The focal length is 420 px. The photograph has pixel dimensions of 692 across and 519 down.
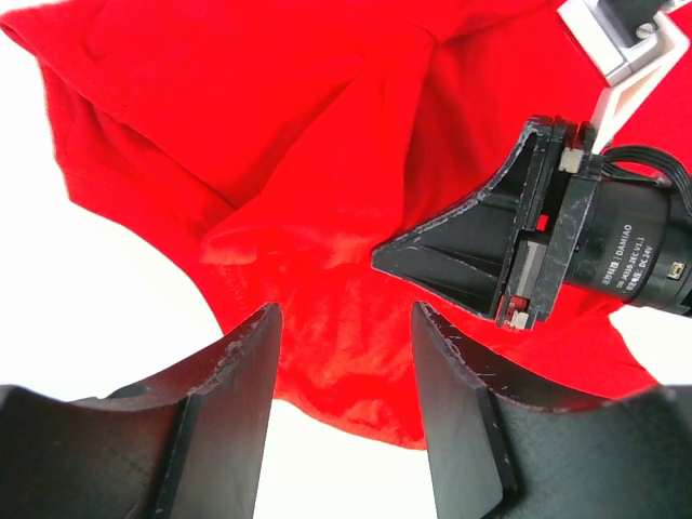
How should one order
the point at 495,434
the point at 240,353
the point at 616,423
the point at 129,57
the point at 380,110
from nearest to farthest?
the point at 616,423
the point at 495,434
the point at 240,353
the point at 129,57
the point at 380,110

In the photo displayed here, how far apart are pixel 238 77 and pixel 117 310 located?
160mm

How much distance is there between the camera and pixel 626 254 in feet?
0.63

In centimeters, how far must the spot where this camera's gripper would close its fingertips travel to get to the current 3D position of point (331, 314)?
14.9

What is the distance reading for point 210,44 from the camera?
237 mm

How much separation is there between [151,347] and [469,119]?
0.862ft

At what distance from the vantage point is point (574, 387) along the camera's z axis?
15.07 inches

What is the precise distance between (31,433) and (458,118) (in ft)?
0.97

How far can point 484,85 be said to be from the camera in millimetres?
291

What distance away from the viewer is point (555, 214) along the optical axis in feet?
0.65

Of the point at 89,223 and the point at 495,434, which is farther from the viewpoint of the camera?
the point at 89,223

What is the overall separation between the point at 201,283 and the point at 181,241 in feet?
0.10

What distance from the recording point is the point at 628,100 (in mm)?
182

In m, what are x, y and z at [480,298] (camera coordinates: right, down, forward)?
(0.070, 0.019, 0.226)

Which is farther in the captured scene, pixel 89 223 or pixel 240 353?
pixel 89 223

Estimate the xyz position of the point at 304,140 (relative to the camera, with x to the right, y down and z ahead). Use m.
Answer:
(-0.028, -0.075, 0.257)

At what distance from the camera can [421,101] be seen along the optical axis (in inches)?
11.05

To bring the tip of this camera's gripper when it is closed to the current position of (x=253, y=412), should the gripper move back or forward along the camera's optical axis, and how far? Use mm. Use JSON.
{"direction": "back", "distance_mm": 42}

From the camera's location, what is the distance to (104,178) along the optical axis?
23.8 cm

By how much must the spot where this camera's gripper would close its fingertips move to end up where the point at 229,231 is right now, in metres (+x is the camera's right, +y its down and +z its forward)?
(-0.066, -0.035, 0.089)

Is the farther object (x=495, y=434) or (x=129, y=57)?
(x=129, y=57)

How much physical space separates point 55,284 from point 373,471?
0.875 ft

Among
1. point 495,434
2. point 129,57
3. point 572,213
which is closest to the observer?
point 495,434

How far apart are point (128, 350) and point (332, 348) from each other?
13.4cm

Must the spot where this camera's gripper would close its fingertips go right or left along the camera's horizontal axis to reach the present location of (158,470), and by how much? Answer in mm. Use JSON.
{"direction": "left", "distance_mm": 25}

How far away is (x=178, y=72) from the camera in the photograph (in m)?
0.23

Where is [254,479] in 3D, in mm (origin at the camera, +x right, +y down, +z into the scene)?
(-25, 56, 109)
